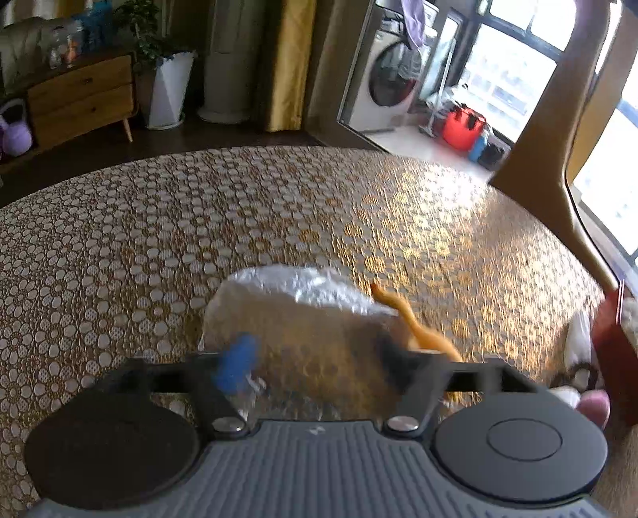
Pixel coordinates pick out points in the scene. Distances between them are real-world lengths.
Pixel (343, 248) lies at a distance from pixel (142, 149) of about 1.279 m.
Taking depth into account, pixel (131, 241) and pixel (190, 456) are 0.248 m apart.
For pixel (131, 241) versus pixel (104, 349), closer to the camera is pixel (104, 349).
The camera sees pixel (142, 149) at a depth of 1.124 m.
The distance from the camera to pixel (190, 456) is 0.046 m.
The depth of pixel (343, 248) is 0.285 m.
